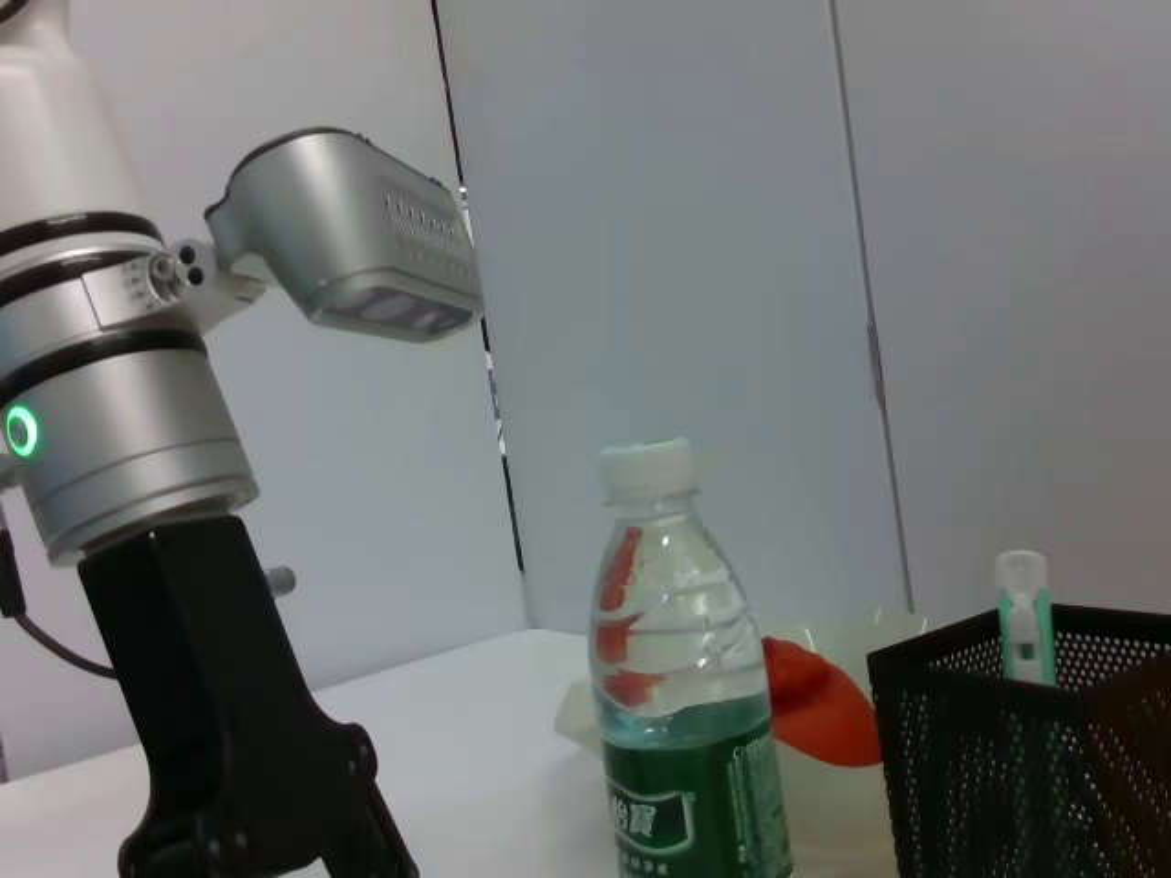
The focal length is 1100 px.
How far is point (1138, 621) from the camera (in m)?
0.328
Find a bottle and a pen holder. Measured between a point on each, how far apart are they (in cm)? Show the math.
Bottle: pixel (677, 653), depth ~ 35.3 cm
Pen holder: pixel (1014, 778), depth ~ 28.9 cm
Gap in the image plane ~ 8.5 cm
Depth gap = 35.3 - 28.9 = 6.4 cm
Straight-line distance = sqrt(gap in the image plane**2 + depth gap**2) = sqrt(8.5**2 + 6.4**2) = 10.6 cm
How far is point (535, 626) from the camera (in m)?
0.943
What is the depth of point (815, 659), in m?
0.496
